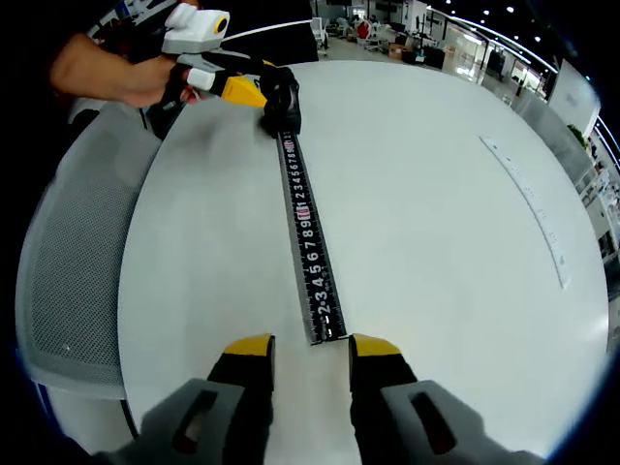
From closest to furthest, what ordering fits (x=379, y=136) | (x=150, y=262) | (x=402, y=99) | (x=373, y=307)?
(x=373, y=307) → (x=150, y=262) → (x=379, y=136) → (x=402, y=99)

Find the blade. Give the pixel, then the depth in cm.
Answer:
[307, 232], 16.0 cm

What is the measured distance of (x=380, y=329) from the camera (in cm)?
13.6

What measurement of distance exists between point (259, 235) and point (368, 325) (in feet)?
0.39

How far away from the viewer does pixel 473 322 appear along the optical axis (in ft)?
0.42

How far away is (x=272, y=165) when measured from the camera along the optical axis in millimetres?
217

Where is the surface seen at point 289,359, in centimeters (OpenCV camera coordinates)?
(-1.8, 8.7, 12.9)

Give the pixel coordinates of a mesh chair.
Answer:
[69,271]

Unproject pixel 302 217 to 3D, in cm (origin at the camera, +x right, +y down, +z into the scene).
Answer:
(-0.9, -1.8, 16.8)

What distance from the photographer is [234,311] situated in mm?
147

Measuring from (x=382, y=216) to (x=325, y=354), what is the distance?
0.414 ft

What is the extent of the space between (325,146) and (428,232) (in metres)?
0.15

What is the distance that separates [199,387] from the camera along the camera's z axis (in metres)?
0.06

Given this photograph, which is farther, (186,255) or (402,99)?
(402,99)

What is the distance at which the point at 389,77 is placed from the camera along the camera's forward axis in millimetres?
364

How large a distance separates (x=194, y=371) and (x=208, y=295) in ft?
0.23

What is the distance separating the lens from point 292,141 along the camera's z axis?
0.22 metres

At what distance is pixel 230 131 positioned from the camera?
0.26m

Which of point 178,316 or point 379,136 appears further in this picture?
point 379,136
